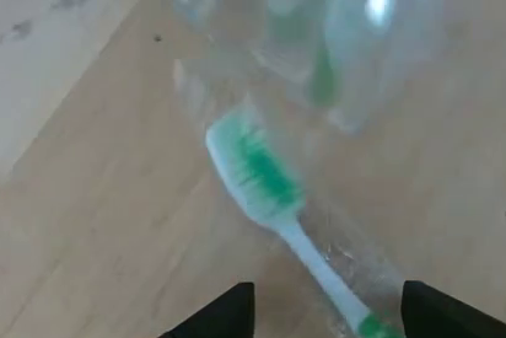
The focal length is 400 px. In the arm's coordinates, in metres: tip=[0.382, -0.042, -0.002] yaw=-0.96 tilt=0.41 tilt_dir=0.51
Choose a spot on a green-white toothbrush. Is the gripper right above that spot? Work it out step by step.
Green-white toothbrush: pixel (284, 220)
Going straight down, the gripper lands at: (323, 292)
Error right in the picture ~ -0.011 m
Error up in the picture ~ 0.021 m
Picture right, in the arm's axes = (cos(yaw), sin(yaw)) = (cos(-0.96), sin(-0.96)) = (0.574, -0.819)
Picture up, in the arm's axes = (-sin(yaw), cos(yaw)) = (0.819, 0.574)
Move = error right * picture right + error up * picture up = -0.011 * (0.574, -0.819) + 0.021 * (0.819, 0.574) = (0.011, 0.021) m
Goal = tip + move = (0.382, -0.042) + (0.011, 0.021) = (0.393, -0.021) m
Distance to move = sqrt(0.011**2 + 0.021**2) = 0.024 m
Lined up (within 0.02 m)? 0.024 >= 0.02, so no
